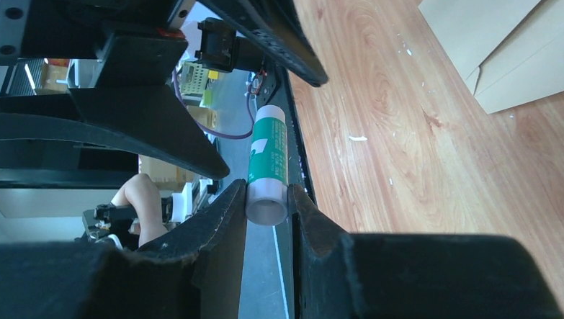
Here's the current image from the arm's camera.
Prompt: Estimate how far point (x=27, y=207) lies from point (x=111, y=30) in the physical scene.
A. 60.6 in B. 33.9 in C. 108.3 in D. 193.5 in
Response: D.

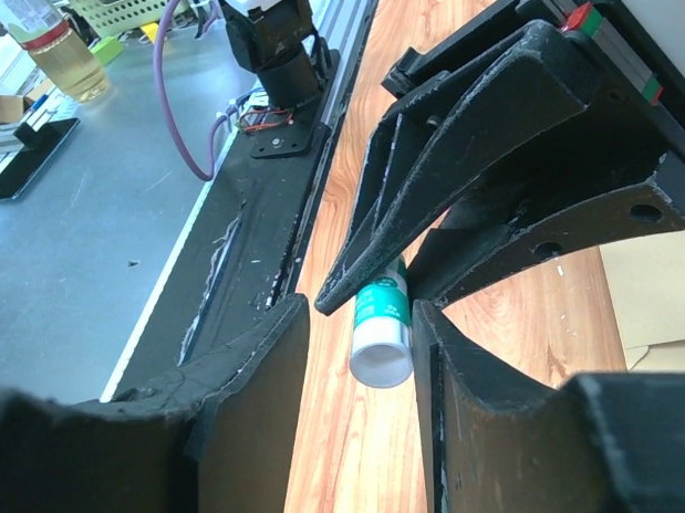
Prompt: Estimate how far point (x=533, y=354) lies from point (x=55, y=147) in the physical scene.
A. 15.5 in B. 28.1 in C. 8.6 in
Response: B.

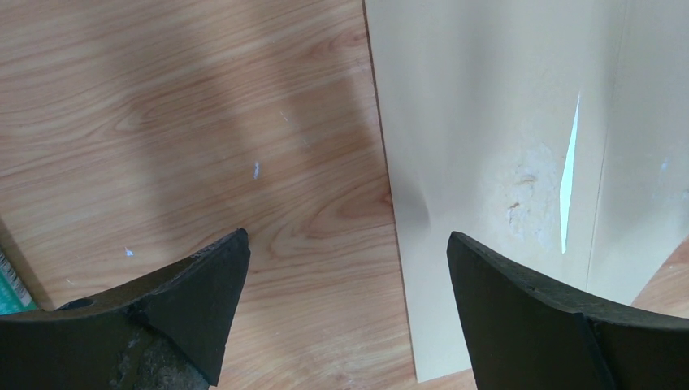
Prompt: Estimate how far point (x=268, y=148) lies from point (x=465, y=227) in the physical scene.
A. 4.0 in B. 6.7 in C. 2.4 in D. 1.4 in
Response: A.

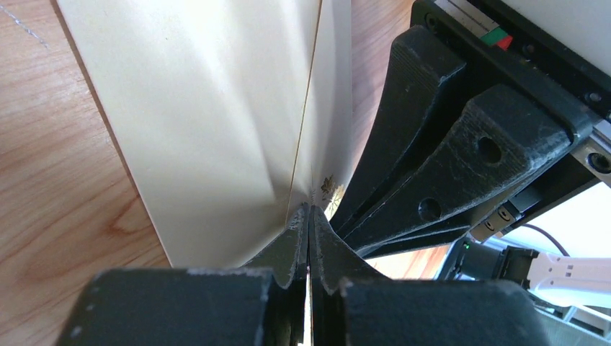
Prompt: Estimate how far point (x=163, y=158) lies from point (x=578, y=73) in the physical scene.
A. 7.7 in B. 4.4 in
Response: B.

